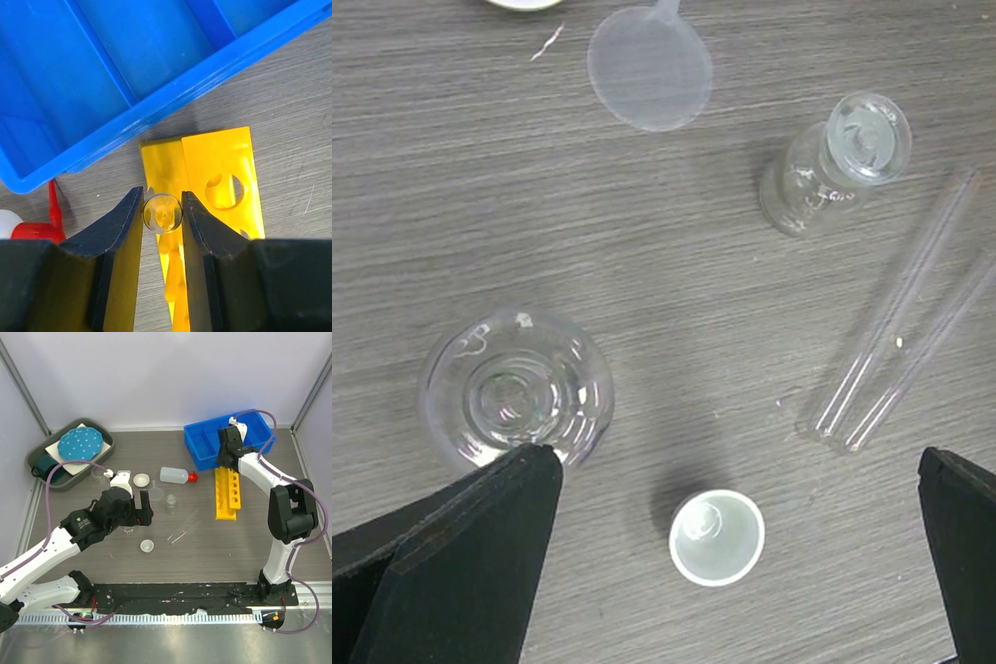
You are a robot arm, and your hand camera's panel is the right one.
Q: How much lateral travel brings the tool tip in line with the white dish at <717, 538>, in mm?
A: 13mm to the left
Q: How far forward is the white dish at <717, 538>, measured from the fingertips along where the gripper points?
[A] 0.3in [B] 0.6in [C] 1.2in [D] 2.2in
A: D
